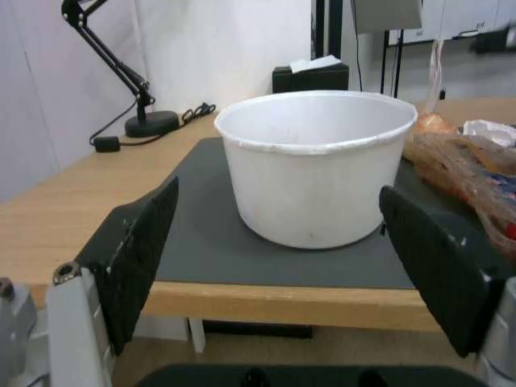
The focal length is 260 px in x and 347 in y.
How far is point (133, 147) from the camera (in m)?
0.596
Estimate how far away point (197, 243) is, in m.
0.299
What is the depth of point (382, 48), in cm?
257.4
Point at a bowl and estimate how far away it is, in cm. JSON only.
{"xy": [317, 171], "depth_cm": 22.5}
